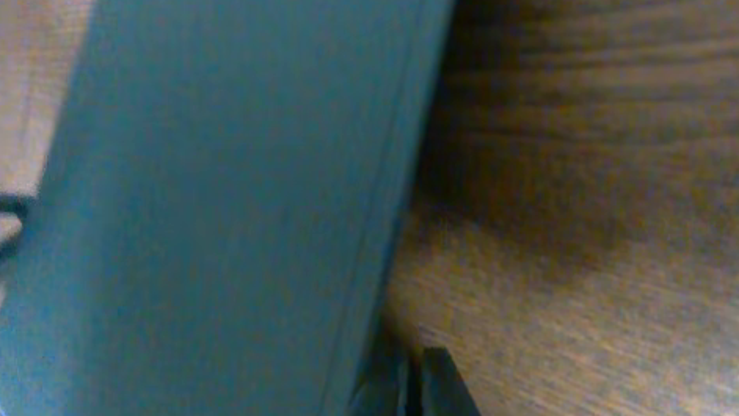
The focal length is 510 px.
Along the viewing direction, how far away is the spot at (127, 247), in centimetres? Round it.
~16 centimetres.
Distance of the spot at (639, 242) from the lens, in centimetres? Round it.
~10 centimetres.
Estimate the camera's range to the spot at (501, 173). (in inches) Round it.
~5 inches.
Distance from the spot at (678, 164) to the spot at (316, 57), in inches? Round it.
~3 inches.
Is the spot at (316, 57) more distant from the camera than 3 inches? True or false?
True.
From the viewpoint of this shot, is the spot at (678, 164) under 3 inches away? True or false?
False.
